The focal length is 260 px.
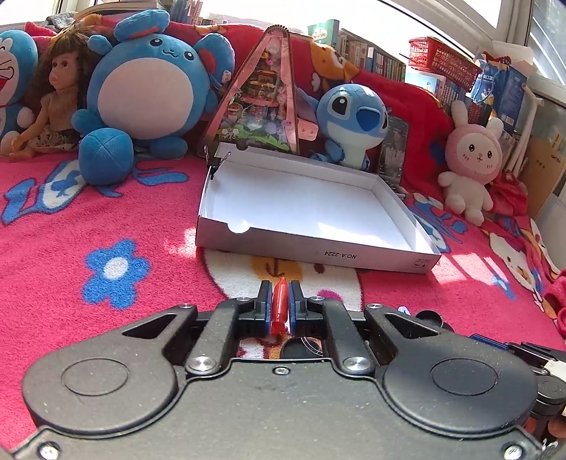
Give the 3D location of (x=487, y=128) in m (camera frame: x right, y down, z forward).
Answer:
(0.565, -0.258, 0.523)

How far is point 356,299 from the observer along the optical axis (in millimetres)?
252

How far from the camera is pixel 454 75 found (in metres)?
0.525

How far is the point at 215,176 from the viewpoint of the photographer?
36.8 cm

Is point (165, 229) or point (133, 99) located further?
point (133, 99)

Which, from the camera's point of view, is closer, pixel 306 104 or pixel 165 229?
pixel 165 229

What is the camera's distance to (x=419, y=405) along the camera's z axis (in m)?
0.040

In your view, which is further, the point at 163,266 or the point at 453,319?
the point at 453,319

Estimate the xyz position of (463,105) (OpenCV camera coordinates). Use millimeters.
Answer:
(502, -321, 546)

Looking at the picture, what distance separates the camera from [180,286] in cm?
20.9

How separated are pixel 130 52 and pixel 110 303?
1.121 ft

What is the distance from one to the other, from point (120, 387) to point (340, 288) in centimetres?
24.0

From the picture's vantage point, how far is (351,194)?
1.483ft

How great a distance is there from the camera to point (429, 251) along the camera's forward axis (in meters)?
0.325

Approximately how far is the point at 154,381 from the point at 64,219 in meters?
0.272

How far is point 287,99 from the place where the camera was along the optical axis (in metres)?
0.396

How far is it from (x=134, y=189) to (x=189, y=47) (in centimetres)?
24.8
